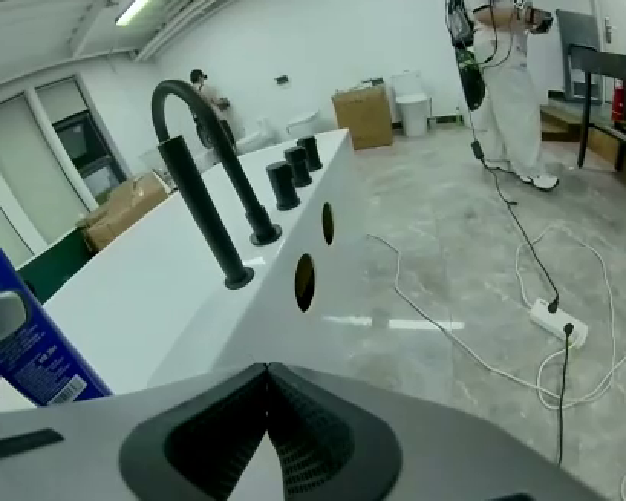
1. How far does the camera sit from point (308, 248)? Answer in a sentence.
It's about 0.44 metres away.
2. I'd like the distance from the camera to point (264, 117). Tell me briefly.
Close to 3.21 metres.
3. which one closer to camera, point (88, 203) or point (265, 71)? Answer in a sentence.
That's point (88, 203).
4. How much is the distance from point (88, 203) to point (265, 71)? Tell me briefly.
Estimated: 3.22 metres.
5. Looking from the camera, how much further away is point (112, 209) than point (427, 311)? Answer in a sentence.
Point (112, 209) is 1.02 metres farther back.
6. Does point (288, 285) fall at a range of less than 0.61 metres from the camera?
yes
